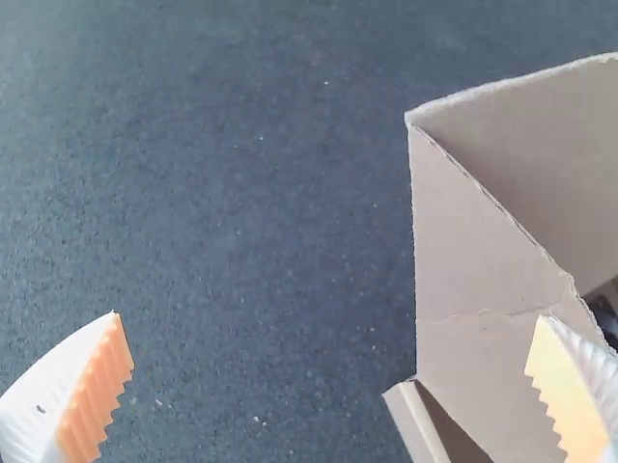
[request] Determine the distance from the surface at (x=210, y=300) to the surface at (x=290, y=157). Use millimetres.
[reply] 105 mm.
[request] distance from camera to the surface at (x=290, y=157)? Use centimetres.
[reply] 34.1 cm.
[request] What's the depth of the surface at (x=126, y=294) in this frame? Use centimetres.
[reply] 30.9 cm.
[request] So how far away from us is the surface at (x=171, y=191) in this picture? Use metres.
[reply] 0.334 m.
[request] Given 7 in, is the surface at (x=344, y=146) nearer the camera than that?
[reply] No.
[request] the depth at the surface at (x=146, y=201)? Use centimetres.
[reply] 33.1 cm.
